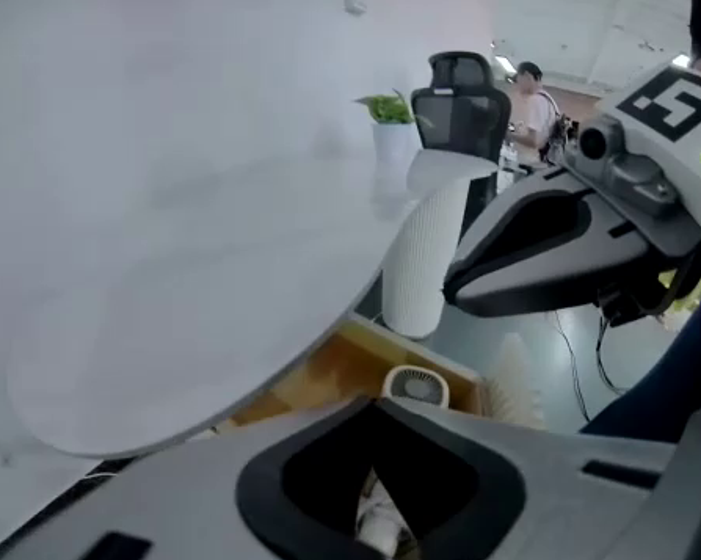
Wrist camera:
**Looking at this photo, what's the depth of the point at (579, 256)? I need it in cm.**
9.3 cm

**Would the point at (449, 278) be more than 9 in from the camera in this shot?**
No

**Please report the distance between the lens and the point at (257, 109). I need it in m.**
0.622 m

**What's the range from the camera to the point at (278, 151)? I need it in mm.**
712 mm

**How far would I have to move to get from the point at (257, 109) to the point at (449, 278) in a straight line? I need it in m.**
0.792 m

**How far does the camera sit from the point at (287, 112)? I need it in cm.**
68.9 cm

